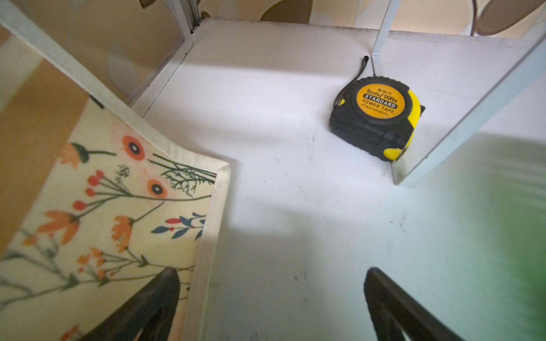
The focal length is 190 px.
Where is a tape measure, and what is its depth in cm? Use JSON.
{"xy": [378, 110], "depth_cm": 16.9}
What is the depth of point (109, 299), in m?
0.085
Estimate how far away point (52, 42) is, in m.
0.078
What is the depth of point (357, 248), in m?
0.144
